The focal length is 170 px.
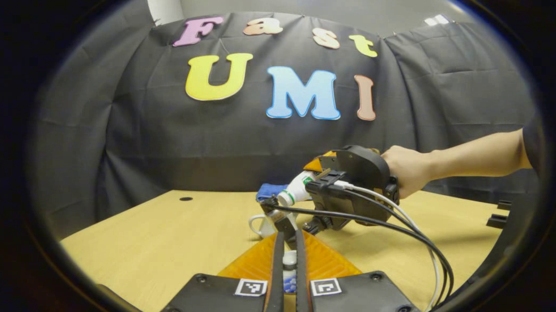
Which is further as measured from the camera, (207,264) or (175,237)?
(175,237)

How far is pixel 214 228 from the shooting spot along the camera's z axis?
402mm

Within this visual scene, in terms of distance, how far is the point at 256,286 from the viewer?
0.060 m

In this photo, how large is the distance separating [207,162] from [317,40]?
1069mm

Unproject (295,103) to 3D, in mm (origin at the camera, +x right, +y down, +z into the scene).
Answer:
(83, -293, 796)

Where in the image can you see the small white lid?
(290, 255)

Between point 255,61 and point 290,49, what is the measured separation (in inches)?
9.57

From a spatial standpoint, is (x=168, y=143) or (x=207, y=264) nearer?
(x=207, y=264)

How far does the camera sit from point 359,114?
84.5cm

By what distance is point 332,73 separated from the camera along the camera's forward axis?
0.849 m

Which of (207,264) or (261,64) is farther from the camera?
(261,64)

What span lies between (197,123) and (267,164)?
0.406m

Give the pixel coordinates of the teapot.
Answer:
[267,224]

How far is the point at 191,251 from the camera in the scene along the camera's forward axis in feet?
0.901

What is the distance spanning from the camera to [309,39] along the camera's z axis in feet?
2.822

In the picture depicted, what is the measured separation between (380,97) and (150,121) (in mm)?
1324

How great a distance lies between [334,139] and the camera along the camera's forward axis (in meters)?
0.824

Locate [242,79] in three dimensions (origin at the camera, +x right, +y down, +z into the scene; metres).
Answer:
(-0.184, -0.445, 0.775)

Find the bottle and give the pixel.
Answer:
(297, 188)

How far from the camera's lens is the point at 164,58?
71.0 centimetres
